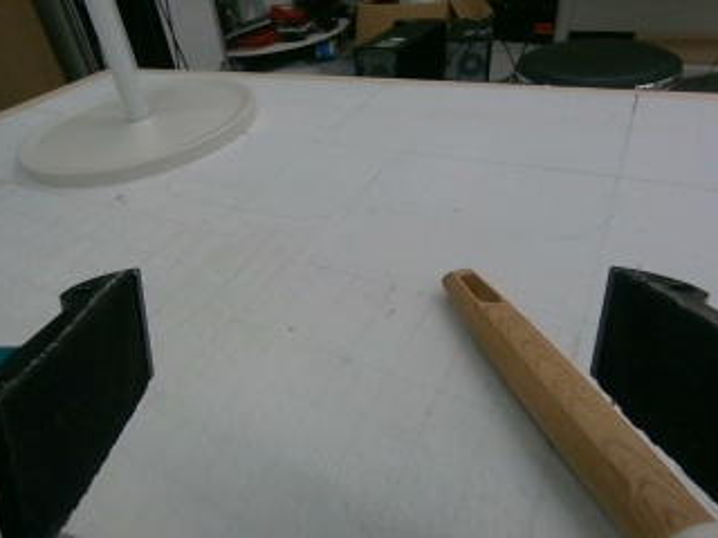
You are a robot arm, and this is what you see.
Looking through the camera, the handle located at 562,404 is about fifteen centimetres away.
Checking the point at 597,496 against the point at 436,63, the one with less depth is the point at 597,496.
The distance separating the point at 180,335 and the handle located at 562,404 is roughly fifteen centimetres.
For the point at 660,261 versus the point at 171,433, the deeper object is the point at 660,261.
